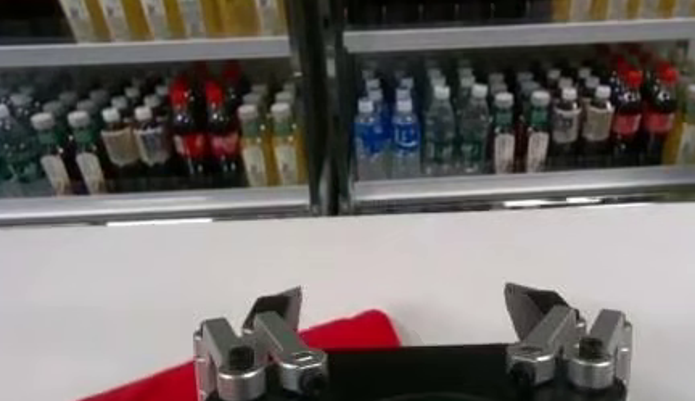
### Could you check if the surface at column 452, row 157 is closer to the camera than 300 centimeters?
yes

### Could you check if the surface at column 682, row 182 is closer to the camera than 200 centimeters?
yes

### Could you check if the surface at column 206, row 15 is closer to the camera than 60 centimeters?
no

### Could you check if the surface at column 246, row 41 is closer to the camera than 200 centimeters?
yes

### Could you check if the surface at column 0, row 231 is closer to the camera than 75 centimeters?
yes

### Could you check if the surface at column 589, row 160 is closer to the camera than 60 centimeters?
no

